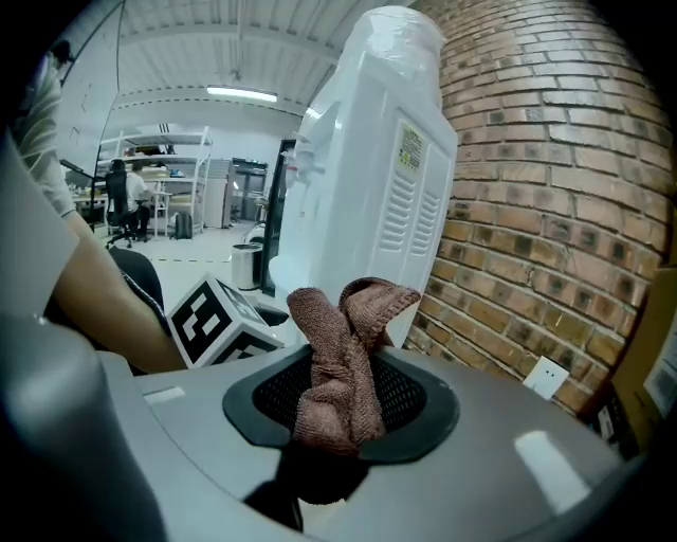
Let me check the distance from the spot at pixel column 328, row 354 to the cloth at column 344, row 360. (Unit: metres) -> 0.010 metres
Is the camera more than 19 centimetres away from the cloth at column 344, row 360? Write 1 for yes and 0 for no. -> 0
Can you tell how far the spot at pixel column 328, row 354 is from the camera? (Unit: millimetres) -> 90 millimetres
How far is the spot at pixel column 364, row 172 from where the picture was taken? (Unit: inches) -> 7.1 inches
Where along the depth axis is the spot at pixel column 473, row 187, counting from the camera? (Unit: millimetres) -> 338 millimetres
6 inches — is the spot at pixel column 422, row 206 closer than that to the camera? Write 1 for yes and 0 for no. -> 0
